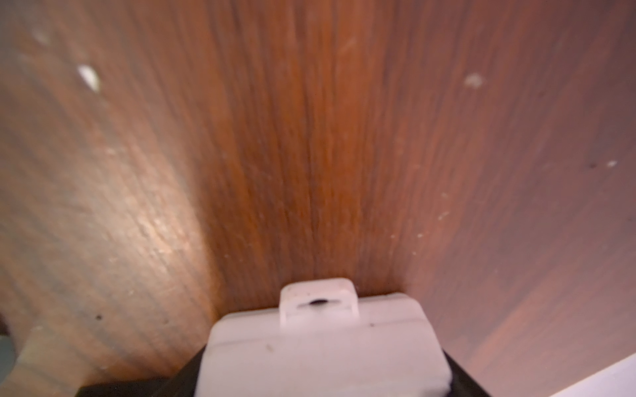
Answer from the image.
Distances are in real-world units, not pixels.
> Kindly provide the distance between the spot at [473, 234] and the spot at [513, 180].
0.8 in
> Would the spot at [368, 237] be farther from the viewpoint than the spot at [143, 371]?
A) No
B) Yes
A
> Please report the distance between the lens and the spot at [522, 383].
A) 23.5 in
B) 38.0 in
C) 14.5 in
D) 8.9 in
D
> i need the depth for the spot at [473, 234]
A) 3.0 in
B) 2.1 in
A
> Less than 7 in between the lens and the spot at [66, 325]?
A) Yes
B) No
A
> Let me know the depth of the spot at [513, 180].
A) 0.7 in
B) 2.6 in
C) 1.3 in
B
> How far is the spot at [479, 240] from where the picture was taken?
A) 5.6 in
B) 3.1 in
B
